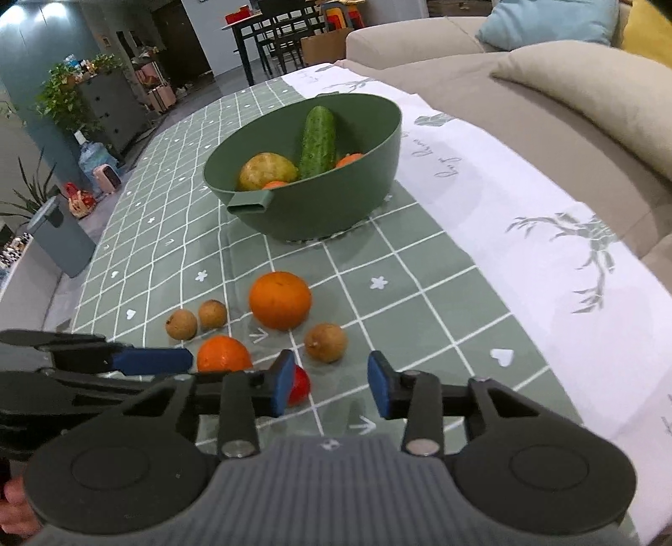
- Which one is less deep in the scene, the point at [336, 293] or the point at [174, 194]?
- The point at [336, 293].
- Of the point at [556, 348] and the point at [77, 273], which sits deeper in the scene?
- The point at [77, 273].
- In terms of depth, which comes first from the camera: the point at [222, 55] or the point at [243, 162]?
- The point at [243, 162].
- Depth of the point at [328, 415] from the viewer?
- Approx. 7.2 inches.
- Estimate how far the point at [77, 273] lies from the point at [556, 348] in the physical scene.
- Approx. 72.9 inches.
